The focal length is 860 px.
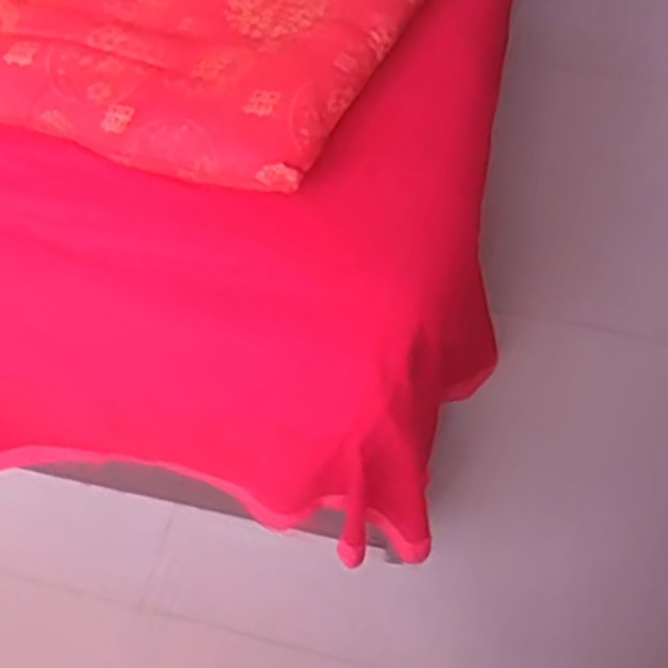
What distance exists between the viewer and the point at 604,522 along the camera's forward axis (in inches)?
54.86

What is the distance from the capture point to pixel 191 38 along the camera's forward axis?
3.208 ft

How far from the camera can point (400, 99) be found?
3.307 feet

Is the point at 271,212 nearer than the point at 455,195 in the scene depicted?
Yes

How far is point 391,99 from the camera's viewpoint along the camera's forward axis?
99.6 cm

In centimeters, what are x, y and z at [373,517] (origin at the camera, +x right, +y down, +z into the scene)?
(4.8, 22.3, 106.0)

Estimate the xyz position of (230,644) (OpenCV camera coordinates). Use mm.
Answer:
(-148, 442, 1239)

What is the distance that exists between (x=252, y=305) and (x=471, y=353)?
34.6 centimetres

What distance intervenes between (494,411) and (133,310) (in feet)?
2.089

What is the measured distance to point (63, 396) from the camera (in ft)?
3.317

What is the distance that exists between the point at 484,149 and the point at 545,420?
459 mm

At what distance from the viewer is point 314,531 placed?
1312mm

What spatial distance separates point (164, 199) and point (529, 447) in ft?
2.426

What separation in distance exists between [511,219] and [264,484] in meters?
0.928

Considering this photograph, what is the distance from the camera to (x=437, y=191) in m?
1.042

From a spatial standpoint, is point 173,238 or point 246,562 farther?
point 246,562

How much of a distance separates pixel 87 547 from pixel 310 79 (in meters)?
0.769

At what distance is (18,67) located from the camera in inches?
38.21

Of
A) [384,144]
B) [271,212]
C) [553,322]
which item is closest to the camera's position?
[271,212]

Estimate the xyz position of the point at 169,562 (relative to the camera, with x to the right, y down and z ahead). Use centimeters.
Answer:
(-24.2, 33.6, 127.5)

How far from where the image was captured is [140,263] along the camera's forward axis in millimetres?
928

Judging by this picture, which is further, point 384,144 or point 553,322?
point 553,322

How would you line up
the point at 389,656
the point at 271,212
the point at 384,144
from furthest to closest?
the point at 389,656
the point at 384,144
the point at 271,212
